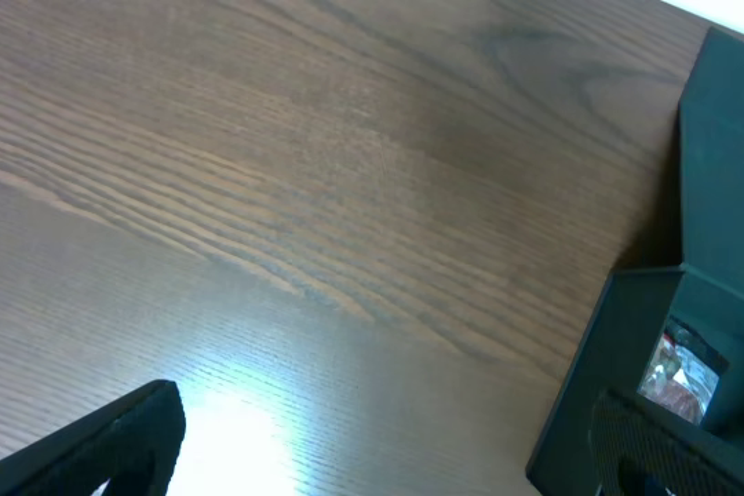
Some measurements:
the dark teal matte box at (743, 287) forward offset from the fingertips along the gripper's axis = 18.1 cm
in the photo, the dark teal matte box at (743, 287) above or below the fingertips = Above
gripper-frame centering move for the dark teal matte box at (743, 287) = Right 23.8 cm, down 7.9 cm
